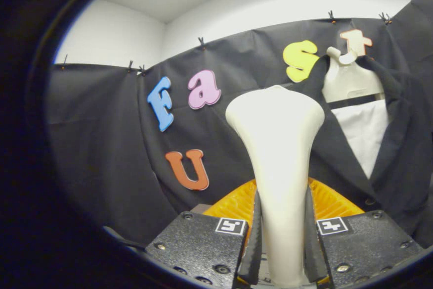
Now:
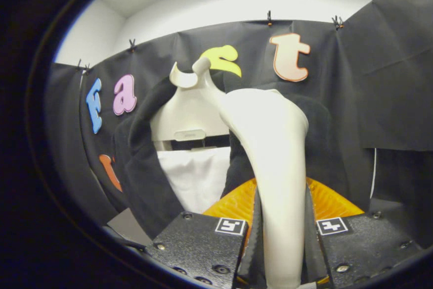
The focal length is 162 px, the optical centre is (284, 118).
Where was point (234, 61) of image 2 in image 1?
[315, 53]
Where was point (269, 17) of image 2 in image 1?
[331, 16]
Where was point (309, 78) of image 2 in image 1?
hidden
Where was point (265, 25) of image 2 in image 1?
[330, 23]
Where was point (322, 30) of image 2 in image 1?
[375, 25]
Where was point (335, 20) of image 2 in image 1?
[382, 16]
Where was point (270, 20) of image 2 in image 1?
[333, 18]
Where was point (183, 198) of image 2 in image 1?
[362, 143]
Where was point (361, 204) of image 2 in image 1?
[422, 177]
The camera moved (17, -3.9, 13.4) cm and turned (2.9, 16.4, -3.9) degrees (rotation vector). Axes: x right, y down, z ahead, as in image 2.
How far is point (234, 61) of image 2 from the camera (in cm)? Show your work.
Match in image 1: (315, 53)
Lens distortion: too large to triangulate
Estimated depth ≈ 60.9 cm
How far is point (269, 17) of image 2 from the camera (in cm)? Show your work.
Match in image 1: (331, 16)
Lens distortion: too large to triangulate
Estimated depth ≈ 66.7 cm
